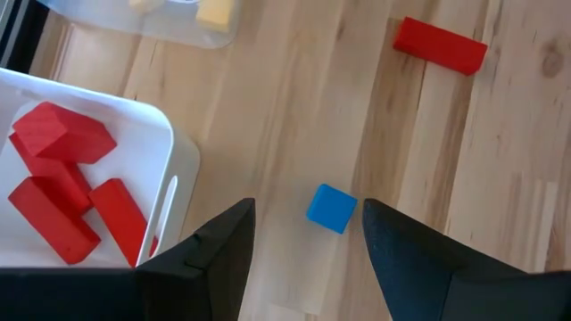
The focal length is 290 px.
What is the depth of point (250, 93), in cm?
26.8
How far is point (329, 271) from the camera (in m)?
0.250
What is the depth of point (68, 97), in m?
0.214
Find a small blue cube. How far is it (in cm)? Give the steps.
Position in the image: (332, 208)
Opposite edges: (313, 200), (350, 216)
Span in the image = √((350 − 313)² + (216 − 200)²) = 40 px
Physical span ≈ 3.1 cm
Depth = focal length × physical span / span in the image = 290 × 3.1 / 40 = 22.5 cm
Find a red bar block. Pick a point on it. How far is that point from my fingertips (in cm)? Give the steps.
Where the fingertips would meet: at (314, 213), depth ≈ 11.0 cm
Red bar block: at (64, 136), depth ≈ 20.5 cm
Ahead = object depth − fingertip depth = 20.5 − 11.0 = 9.5 cm
Right of the fingertips ≈ -17.0 cm
Down from the fingertips ≈ -3.8 cm
Total distance = √(ahead² + right² + down²) = √(9.5² + (-17.0)² + (-3.8)²) = 19.8 cm
